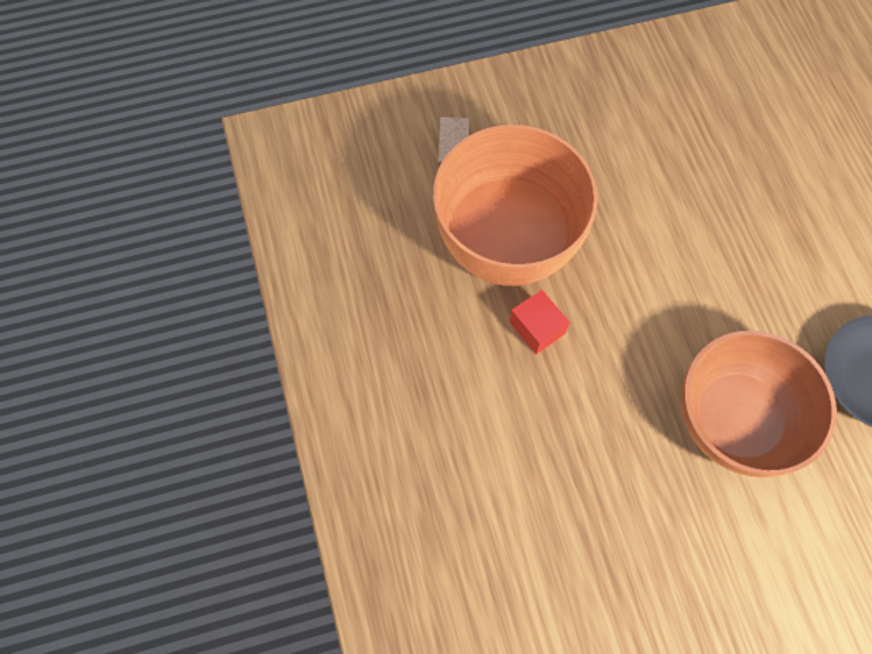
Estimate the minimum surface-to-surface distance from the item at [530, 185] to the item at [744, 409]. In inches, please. About 5.7 in
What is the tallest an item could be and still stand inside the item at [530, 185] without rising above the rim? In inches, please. About 2.8 in
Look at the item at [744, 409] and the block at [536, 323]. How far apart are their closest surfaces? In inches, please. About 4.5 in
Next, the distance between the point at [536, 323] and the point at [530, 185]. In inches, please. About 6.5 in
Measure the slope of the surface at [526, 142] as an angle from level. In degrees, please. About 85 degrees
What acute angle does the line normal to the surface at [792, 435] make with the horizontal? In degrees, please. About 46 degrees
